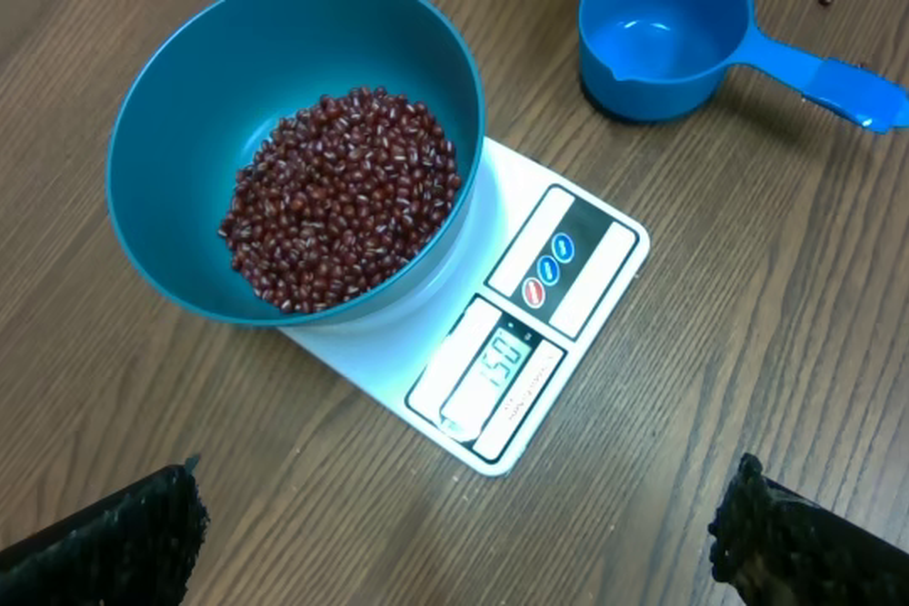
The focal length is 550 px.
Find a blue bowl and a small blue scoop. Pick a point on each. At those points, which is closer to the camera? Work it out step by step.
Blue bowl: at (268, 53), depth ≈ 27.8 cm
Small blue scoop: at (660, 44), depth ≈ 32.2 cm
Compare the depths: 27.8 < 32.2
Closer: blue bowl
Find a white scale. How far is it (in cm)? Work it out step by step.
Location: (462, 356)
Opposite edges: (389, 410), (553, 174)
Apparent size = √((553 - 389)² + (410 - 174)²) = 287 px
Physical size ≈ 15.1 cm
Depth = focal length · physical size / apparent size = 550 · 15.1 / 287 = 28.9 cm
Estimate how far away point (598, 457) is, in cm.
27.2
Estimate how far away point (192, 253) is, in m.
0.26
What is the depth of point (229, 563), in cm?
28.4
